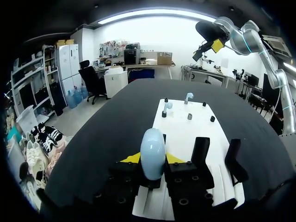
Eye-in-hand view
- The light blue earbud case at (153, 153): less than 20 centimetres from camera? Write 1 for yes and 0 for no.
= 1
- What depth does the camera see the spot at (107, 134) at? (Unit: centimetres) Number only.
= 18.6
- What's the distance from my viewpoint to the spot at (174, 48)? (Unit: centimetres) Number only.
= 232.0
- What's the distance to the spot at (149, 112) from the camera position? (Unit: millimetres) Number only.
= 259
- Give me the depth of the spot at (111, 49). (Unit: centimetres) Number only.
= 247.9
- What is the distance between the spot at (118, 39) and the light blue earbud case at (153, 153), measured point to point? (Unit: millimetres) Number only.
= 3569
